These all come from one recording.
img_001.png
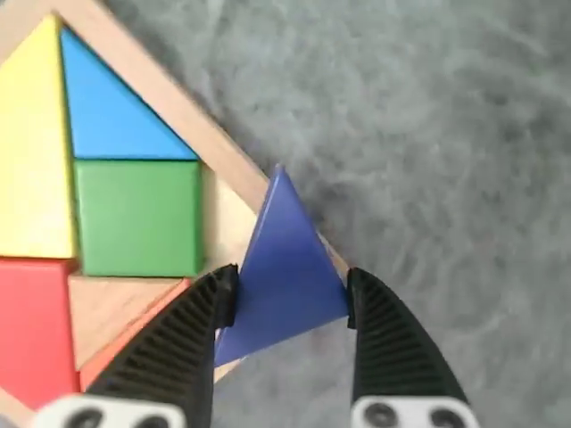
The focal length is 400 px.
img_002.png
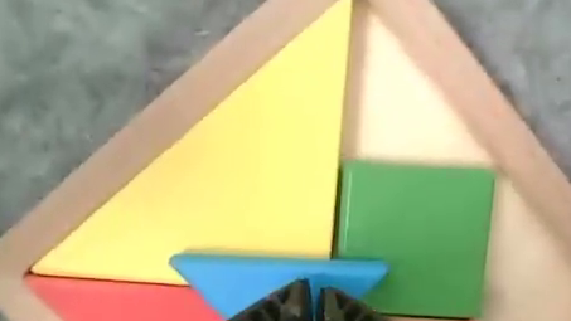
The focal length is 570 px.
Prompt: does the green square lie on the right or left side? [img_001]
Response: Left

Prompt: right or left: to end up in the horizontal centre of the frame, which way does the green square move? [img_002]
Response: Left

